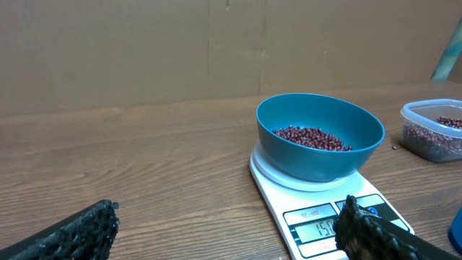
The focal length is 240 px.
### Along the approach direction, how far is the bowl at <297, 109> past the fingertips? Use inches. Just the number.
12.0

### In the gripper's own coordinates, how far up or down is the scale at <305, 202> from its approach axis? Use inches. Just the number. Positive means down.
+5.5

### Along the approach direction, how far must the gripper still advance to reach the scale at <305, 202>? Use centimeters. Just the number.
15.5

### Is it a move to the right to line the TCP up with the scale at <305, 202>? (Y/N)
Y.

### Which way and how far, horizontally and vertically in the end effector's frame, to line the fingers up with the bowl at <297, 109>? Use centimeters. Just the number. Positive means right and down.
+11.3, +7.2

